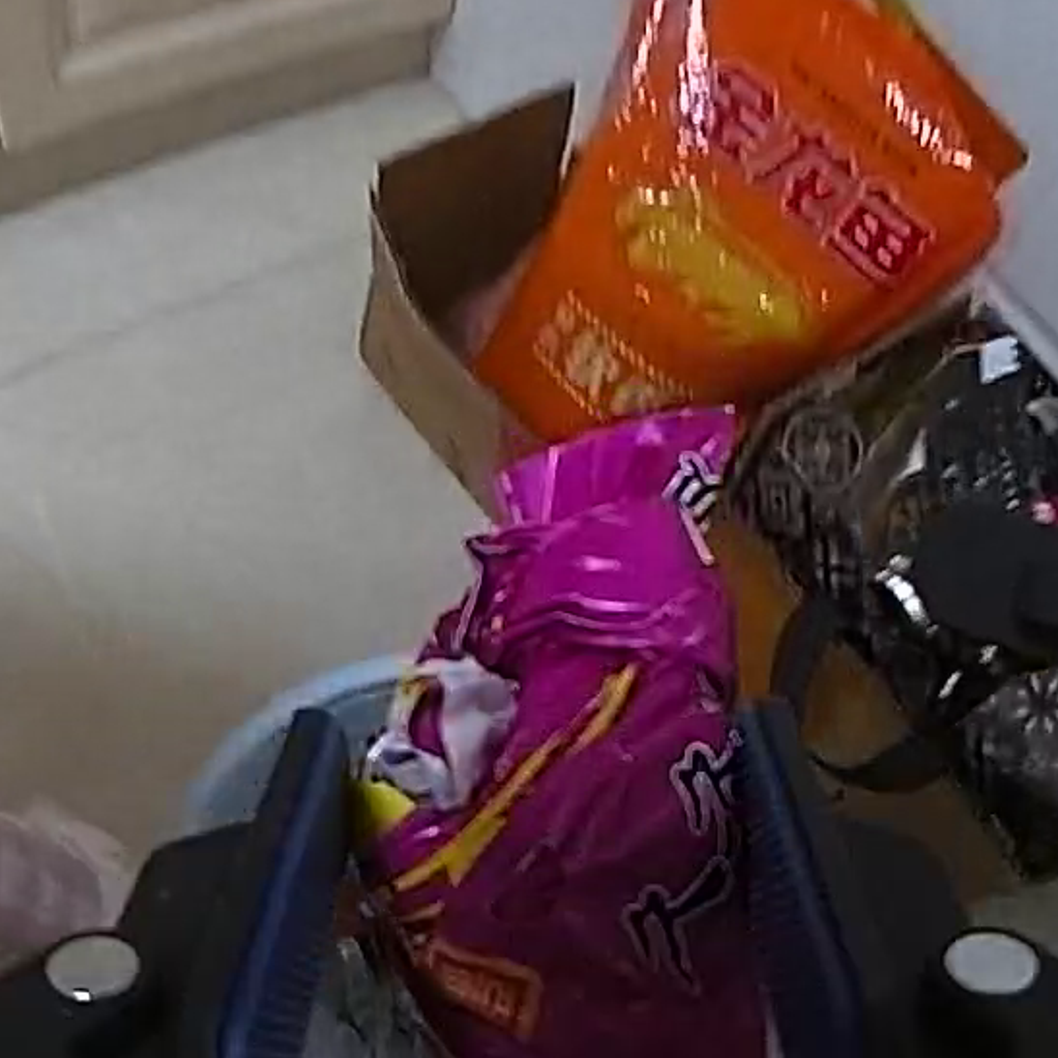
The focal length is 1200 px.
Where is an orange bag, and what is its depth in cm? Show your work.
Position in the image: (786, 180)
Edges: (600, 124), (976, 263)
Span in the image = √((976 - 600)² + (263 - 124)²) = 401 px
Real span ≈ 23.3 cm
Distance = focal length · real span / span in the image = 1200 · 23.3 / 401 = 69.7 cm
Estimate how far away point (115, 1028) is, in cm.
7.0
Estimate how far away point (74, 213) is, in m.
0.946
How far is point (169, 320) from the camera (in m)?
0.902
